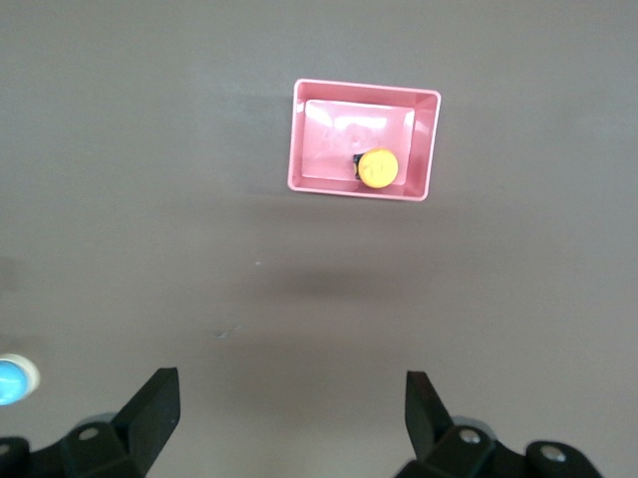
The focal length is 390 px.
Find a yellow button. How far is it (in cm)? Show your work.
Position in the image: (377, 169)
Endpoints: (358, 168), (398, 168)
Apparent size = 398 - 358 = 40 px
Actual size ≈ 4.0 cm
Distance from the camera = focal length × actual size / apparent size = 390 × 4.0 / 40 = 39.0 cm
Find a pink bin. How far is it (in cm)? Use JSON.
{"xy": [342, 119], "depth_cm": 44.7}
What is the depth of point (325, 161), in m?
0.46
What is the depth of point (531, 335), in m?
0.51
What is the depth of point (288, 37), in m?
0.43
